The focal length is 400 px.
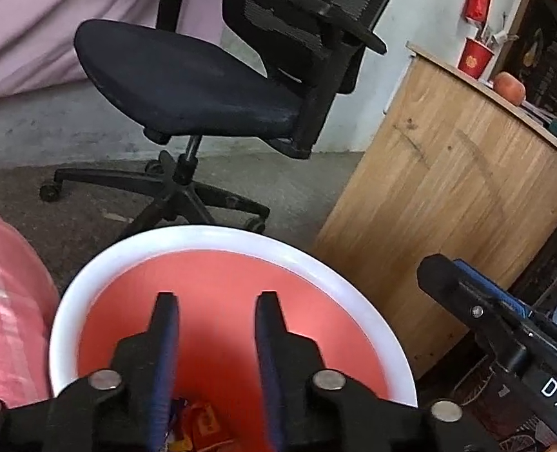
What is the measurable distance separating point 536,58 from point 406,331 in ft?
12.386

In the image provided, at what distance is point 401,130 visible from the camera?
71.1 cm

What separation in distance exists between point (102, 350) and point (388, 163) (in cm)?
62.9

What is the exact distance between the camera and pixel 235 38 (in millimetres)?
1099

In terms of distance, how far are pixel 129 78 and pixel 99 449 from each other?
592mm

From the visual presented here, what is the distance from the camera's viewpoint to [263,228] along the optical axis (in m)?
1.208

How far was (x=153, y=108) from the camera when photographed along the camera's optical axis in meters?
0.511

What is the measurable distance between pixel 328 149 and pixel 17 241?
6.285 feet

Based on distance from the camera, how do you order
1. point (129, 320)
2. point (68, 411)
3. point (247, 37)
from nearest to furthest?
point (68, 411) → point (129, 320) → point (247, 37)

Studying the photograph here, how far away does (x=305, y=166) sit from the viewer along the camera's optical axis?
1.814 m

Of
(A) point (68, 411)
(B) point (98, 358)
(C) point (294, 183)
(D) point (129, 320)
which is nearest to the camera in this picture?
(A) point (68, 411)

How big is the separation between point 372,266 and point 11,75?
3.057 feet

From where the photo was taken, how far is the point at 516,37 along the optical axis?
2860mm

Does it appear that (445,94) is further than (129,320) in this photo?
Yes

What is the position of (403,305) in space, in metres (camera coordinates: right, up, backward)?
(0.257, -0.161, -0.770)

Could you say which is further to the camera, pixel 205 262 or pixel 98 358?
pixel 205 262

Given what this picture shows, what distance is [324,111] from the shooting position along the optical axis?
0.642 meters

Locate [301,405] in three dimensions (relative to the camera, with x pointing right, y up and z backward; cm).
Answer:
(0.6, -3.8, -7.8)

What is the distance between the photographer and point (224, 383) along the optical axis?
0.451m

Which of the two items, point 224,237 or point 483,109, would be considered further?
point 483,109

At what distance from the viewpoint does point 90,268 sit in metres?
0.259

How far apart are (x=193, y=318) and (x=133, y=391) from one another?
314 millimetres

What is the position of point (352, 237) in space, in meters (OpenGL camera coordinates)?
(0.156, -0.024, -0.818)
